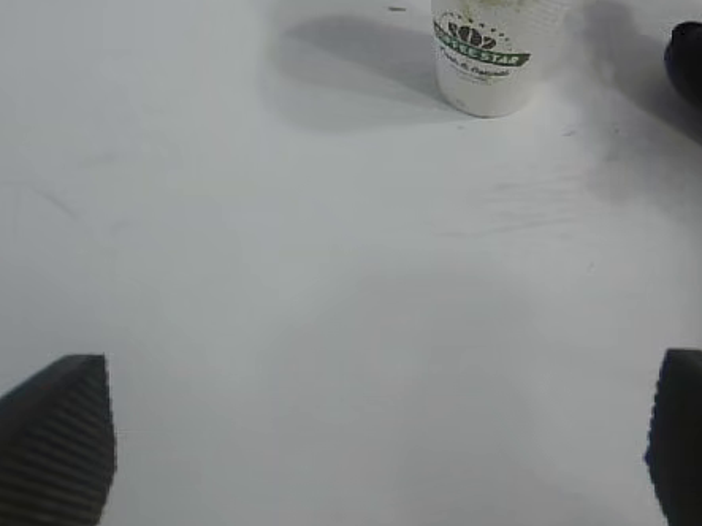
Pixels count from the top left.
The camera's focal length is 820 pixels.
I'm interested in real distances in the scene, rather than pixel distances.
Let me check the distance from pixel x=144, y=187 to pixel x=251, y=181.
Approximately 5.6 cm.

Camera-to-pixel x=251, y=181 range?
Approximately 44.0 cm.

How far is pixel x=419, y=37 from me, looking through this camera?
Approximately 49.2 cm.

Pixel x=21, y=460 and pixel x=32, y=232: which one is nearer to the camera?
Pixel x=21, y=460.

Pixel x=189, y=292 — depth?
Approximately 40.7 cm.

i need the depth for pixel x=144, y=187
Approximately 44.0 cm.

